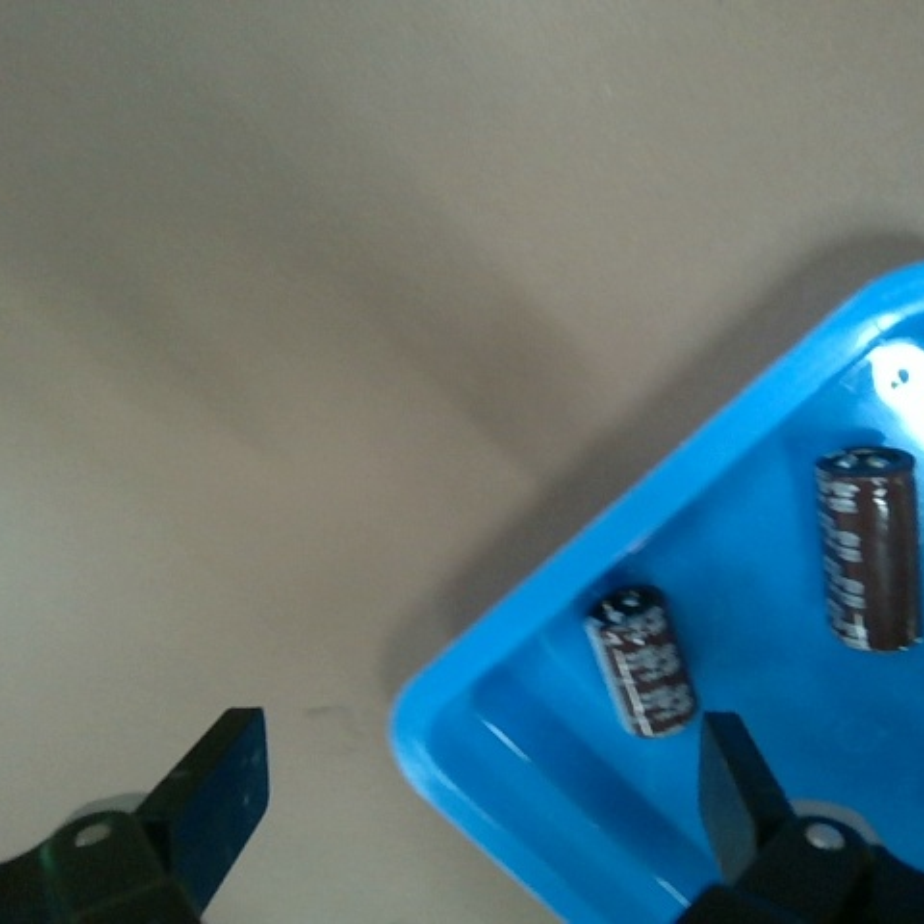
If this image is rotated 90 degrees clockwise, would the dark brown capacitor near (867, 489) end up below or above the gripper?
below
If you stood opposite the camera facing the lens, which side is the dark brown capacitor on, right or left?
left
